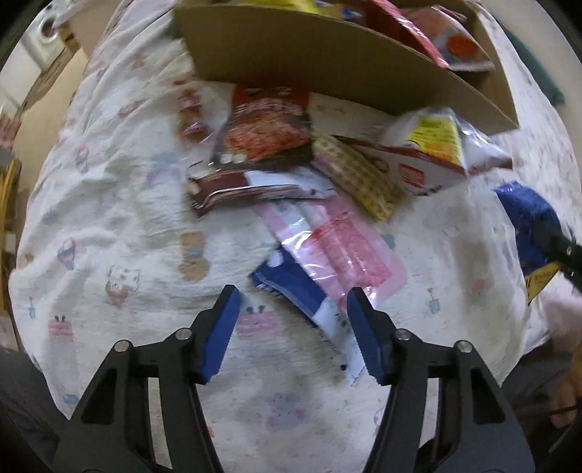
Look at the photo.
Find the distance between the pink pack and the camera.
0.137 metres
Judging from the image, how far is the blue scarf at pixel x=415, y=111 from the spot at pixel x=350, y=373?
This image doesn't seem to have a blue scarf in it.
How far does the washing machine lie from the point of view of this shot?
The camera can't see the washing machine from here.
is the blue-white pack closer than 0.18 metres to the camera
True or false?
true
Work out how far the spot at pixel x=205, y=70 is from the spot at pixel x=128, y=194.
0.112 metres
